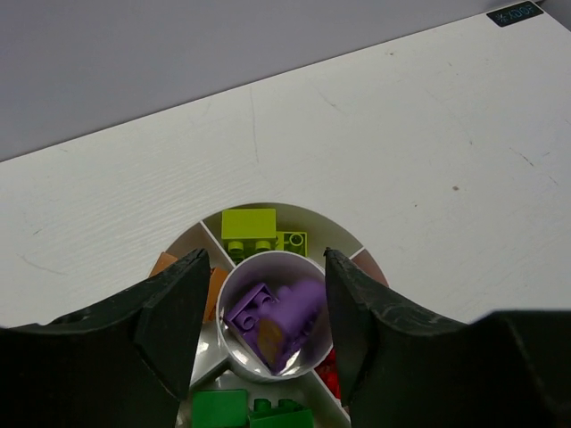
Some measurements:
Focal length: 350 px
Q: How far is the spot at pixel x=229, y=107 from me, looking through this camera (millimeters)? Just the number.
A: 378
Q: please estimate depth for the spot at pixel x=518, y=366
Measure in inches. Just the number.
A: 1.3
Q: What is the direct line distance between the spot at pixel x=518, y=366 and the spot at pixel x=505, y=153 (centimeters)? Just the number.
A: 45.2
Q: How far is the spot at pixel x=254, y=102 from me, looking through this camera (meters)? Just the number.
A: 0.387
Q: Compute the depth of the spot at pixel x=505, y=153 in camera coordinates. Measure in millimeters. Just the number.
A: 405
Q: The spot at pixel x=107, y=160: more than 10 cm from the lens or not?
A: Yes.
